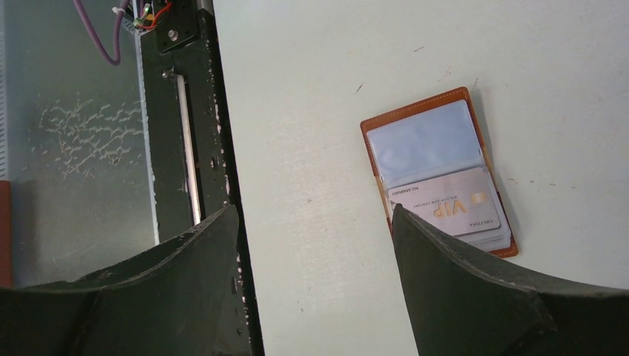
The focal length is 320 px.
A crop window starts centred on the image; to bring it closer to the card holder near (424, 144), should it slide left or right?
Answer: right
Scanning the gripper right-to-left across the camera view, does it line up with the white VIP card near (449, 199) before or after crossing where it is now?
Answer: before
